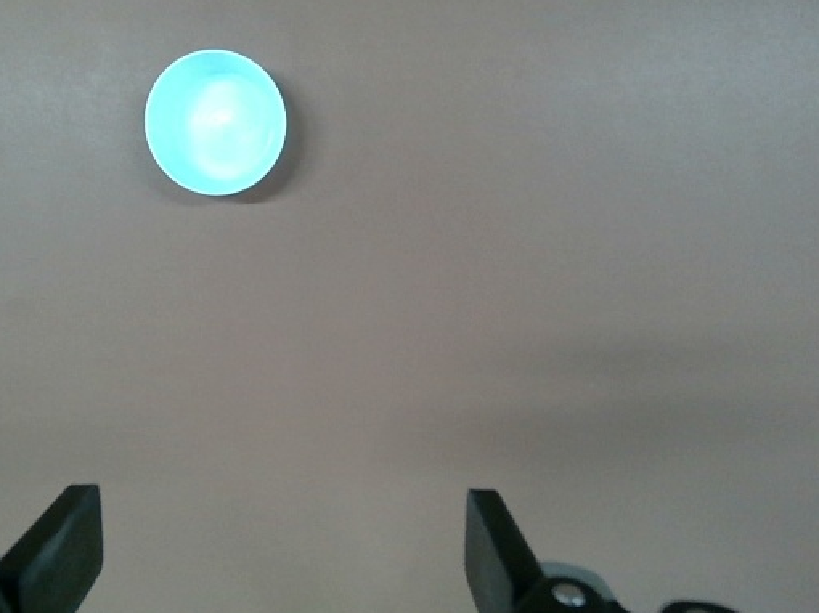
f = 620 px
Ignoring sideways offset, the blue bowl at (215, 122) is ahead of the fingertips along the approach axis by 41.1 centimetres.
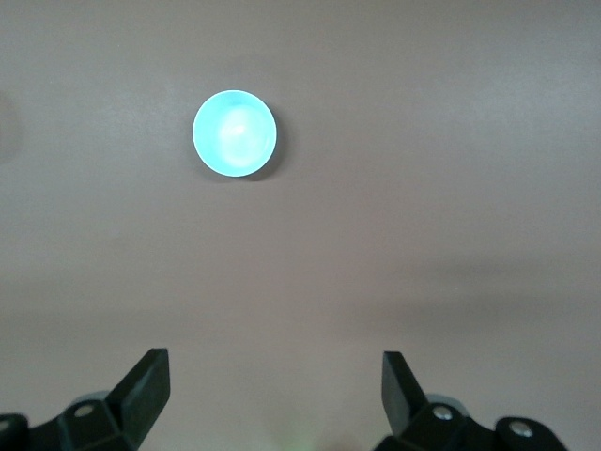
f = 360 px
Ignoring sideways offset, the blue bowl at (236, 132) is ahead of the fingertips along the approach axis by 40.5 centimetres.
